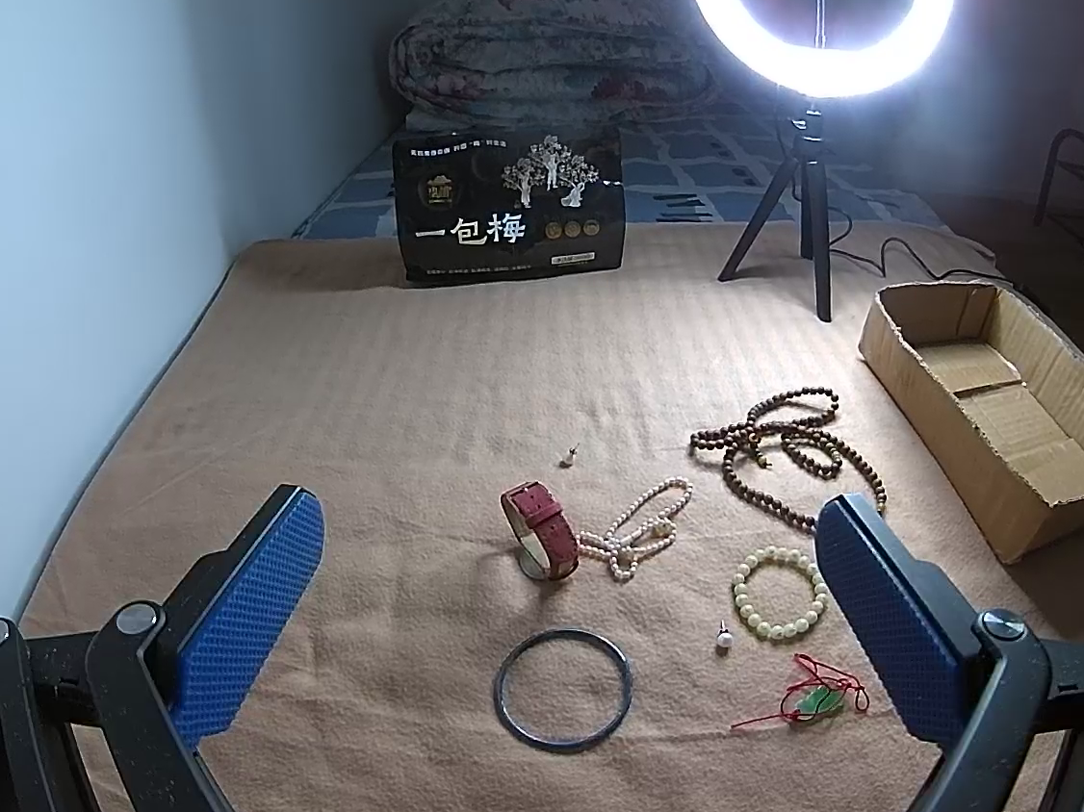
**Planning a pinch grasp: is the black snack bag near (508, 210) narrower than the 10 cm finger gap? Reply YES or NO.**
NO

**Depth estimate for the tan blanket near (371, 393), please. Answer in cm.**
47 cm

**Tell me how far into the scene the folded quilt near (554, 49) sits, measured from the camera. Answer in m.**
1.14 m

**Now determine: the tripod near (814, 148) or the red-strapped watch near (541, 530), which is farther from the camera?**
The tripod

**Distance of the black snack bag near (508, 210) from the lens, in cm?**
59 cm

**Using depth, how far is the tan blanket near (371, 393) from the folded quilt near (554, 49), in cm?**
93 cm

